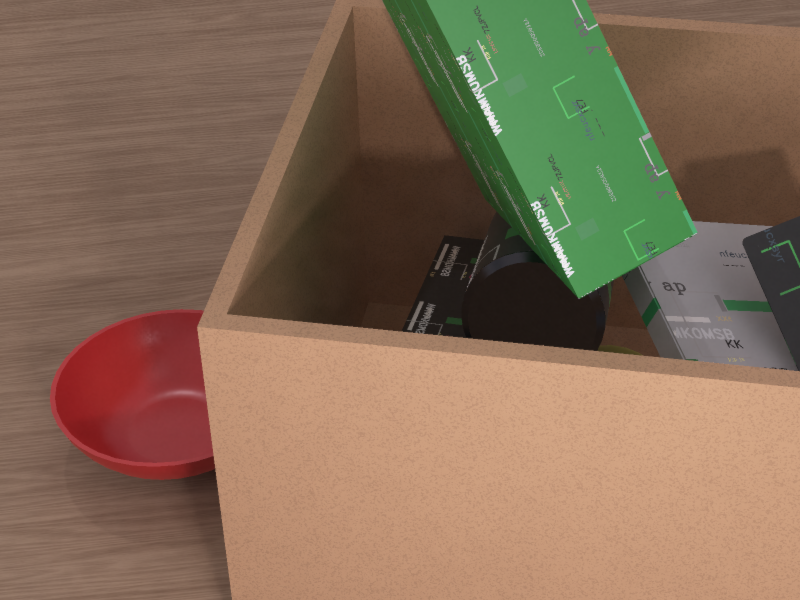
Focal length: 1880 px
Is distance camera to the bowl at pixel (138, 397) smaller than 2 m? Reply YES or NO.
YES
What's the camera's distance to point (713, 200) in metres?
1.105 m
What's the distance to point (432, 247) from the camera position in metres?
1.167 m
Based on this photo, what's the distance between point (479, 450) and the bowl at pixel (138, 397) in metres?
0.334 m
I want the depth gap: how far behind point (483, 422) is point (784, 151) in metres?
0.221 m
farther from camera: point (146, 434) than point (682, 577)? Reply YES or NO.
YES
